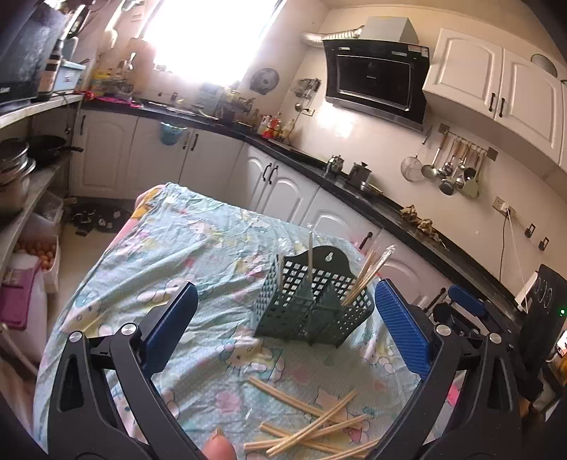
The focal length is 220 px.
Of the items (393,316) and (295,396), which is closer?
(393,316)

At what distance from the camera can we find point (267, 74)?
1.82m

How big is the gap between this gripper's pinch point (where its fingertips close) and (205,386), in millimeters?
211

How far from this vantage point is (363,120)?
4.812ft

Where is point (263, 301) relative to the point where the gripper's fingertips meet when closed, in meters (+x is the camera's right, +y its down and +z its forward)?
(-0.031, 0.085, 0.202)

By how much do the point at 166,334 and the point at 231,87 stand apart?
7.211 feet

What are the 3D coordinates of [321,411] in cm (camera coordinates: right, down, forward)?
(5.4, 26.6, 22.4)

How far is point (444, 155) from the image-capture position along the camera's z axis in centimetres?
104.5

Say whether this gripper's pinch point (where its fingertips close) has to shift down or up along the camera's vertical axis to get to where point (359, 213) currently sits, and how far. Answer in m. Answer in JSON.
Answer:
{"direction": "up", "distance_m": 0.088}

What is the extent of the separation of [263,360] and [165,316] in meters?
0.26

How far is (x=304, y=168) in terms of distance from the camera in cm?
113.0

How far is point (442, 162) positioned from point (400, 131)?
36.9cm

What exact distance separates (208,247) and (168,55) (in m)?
1.88

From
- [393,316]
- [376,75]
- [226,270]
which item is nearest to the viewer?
[393,316]

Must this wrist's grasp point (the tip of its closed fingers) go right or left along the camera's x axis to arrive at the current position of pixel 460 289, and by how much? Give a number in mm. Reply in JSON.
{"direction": "right", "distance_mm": 215}

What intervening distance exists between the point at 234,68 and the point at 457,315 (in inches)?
89.64

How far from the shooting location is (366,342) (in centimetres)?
39.2

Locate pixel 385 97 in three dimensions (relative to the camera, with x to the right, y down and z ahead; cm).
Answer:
(70.0, -88.3, 118.9)

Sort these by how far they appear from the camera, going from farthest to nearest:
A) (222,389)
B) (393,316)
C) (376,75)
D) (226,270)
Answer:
1. (376,75)
2. (226,270)
3. (222,389)
4. (393,316)

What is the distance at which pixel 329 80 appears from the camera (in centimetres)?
151.4

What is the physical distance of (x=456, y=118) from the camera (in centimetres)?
88.6

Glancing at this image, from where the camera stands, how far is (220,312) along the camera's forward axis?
0.33 m

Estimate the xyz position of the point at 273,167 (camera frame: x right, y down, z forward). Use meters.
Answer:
(-0.064, -0.368, 1.341)

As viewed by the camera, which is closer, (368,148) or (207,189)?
(368,148)

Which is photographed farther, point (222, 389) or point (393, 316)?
point (222, 389)

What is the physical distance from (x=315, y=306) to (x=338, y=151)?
155.6 cm

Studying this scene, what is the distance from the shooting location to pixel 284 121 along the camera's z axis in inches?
80.67
